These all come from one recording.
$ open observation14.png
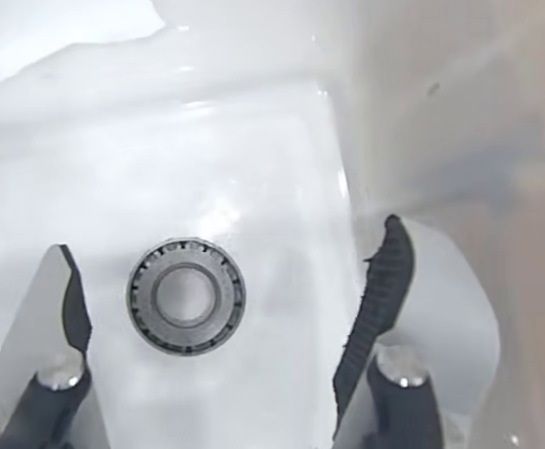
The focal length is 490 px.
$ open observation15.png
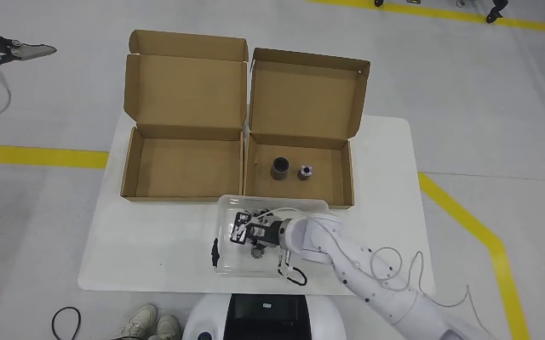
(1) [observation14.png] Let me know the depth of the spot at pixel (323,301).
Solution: 17.6cm
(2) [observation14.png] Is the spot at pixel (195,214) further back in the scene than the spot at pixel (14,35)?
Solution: yep
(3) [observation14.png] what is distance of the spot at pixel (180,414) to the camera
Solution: 16.5cm
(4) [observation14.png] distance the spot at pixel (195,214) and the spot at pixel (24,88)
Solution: 7.5cm
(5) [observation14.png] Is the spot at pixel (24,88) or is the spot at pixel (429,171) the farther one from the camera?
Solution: the spot at pixel (24,88)
